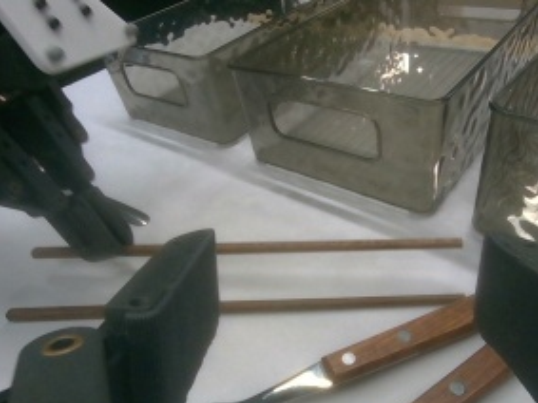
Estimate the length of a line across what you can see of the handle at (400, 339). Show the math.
Physical size ≈ 1.3 cm
Endpoints: (396, 328), (408, 356)
Size in pixels = √((408 − 396)² + (356 − 328)²) = 30 px
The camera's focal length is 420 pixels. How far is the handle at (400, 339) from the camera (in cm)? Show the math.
Depth = focal length × physical size / size in pixels = 420 × 1.3 / 30 = 18.2 cm
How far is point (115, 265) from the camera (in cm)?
26.0
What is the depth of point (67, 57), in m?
0.166
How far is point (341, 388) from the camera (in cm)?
18.2
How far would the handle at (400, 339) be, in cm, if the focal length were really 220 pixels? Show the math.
Depth = focal length × physical size / size in pixels = 220 × 1.3 / 30 = 9.5 cm
